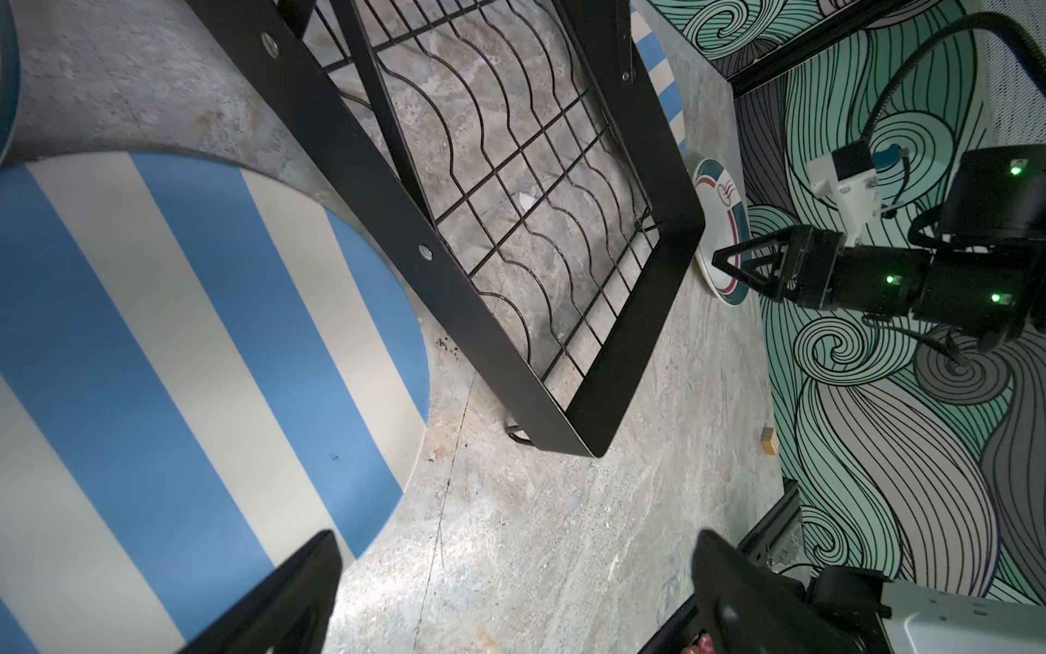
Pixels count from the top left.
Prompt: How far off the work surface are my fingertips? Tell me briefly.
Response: The fingertips are 14.3 cm off the work surface.

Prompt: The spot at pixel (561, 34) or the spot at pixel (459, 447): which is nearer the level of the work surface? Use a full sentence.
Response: Of the spot at pixel (561, 34) and the spot at pixel (459, 447), the spot at pixel (459, 447) is lower.

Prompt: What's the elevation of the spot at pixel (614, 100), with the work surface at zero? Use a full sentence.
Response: Relative to the work surface, the height of the spot at pixel (614, 100) is 3.7 cm.

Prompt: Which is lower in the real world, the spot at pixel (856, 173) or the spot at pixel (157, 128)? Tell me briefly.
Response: The one that's lower is the spot at pixel (157, 128).

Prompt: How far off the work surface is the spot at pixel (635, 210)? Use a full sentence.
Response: Relative to the work surface, the height of the spot at pixel (635, 210) is 1.9 cm.

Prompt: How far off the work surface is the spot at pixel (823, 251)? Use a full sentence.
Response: Relative to the work surface, the height of the spot at pixel (823, 251) is 15.3 cm.

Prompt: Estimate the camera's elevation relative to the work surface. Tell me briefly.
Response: The camera is 22.1 cm above the work surface.

